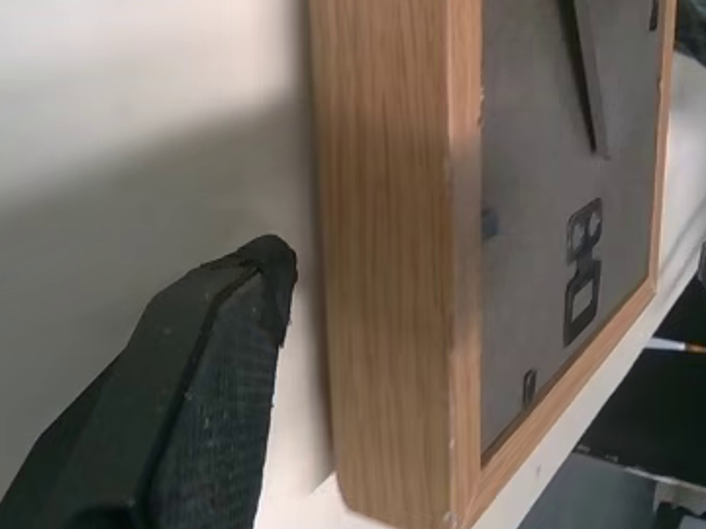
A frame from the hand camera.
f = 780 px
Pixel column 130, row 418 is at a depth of 6.8 cm.
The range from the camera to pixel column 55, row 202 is 8.9 cm.
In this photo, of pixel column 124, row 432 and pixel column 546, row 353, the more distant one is pixel column 546, row 353.
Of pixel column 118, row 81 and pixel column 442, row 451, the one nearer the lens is pixel column 118, row 81.
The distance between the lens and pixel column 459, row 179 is 10.0 cm.
